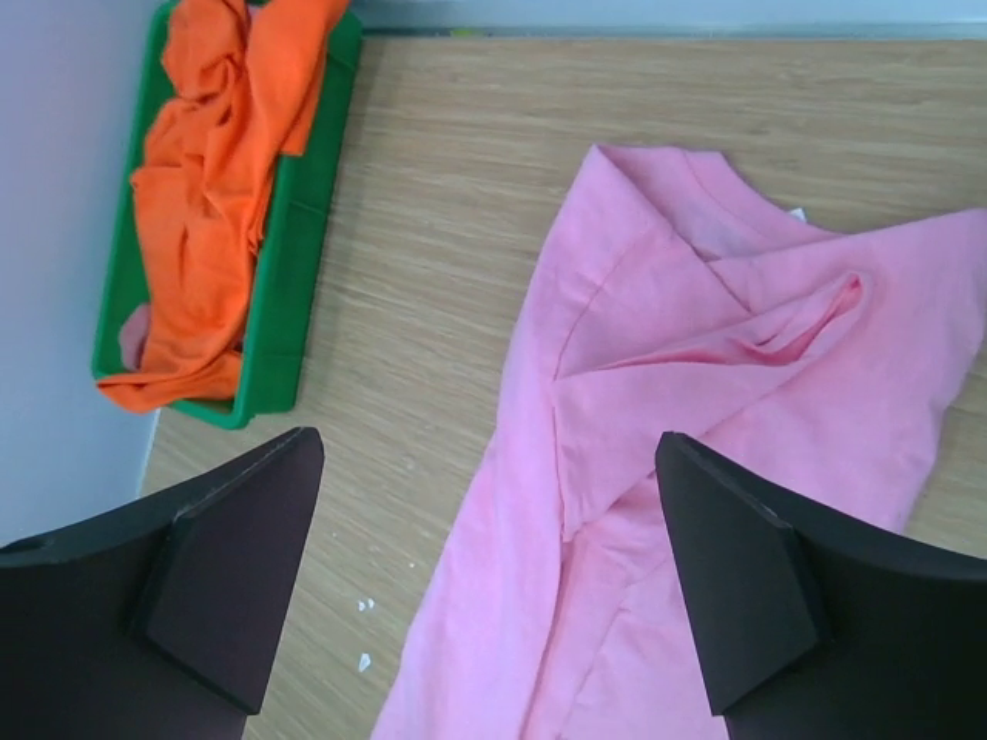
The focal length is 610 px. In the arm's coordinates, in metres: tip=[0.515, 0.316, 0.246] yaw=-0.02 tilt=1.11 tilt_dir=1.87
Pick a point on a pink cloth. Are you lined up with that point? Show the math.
Pink cloth: pixel (690, 309)
Spot straight below the gripper: (699, 452)
Error right in the image: about -0.002 m
Error up in the image: about 0.082 m
Image right, in the arm's axes = (cos(yaw), sin(yaw)) = (cos(-0.02), sin(-0.02)) = (1.000, -0.020)
Image up, in the arm's axes = (-sin(yaw), cos(yaw)) = (0.020, 1.000)
Move = error right * image right + error up * image up = -0.002 * (1.000, -0.020) + 0.082 * (0.020, 1.000) = (0.000, 0.082) m
Target = tip + move = (0.515, 0.316) + (0.000, 0.082) = (0.515, 0.398) m
Length of the move = sqrt(0.000^2 + 0.082^2) = 0.082 m
Lined up (within 0.02 m)? 0.082 >= 0.02, so no
